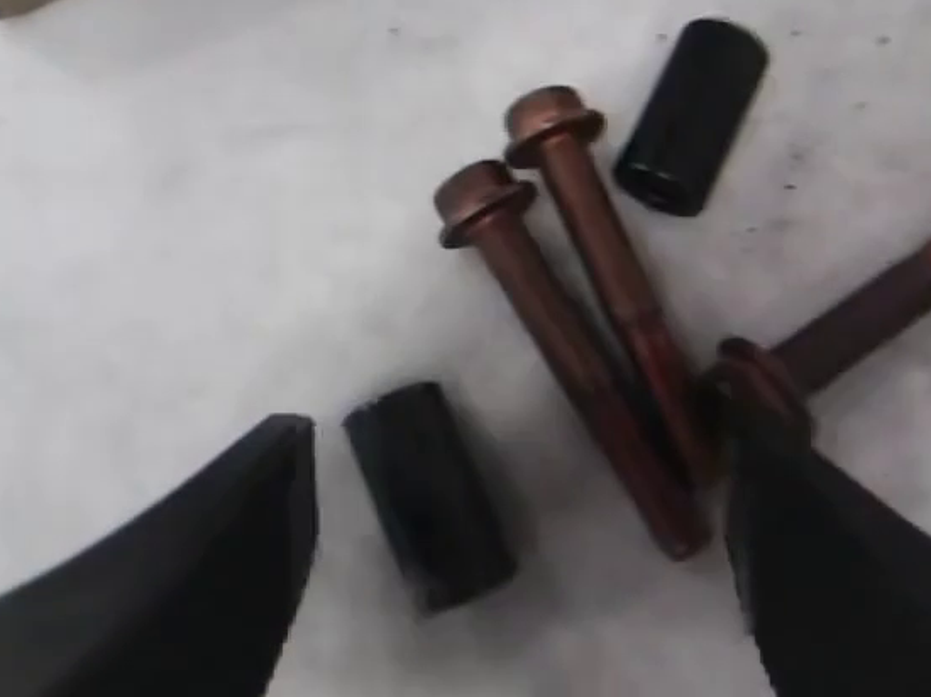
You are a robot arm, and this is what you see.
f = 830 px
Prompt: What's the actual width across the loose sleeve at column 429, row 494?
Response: 1.8 centimetres.

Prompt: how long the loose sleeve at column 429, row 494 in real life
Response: 3.5 centimetres.

